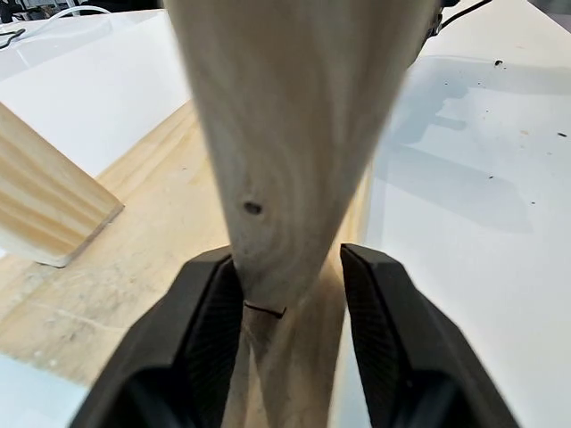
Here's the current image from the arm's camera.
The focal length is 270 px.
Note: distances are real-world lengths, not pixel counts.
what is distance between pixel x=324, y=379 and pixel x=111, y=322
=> 7.8cm
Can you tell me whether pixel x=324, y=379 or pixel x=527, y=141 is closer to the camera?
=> Pixel x=324, y=379
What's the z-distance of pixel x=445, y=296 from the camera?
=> 11.1cm
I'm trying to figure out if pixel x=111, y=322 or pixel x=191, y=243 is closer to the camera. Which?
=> Pixel x=111, y=322
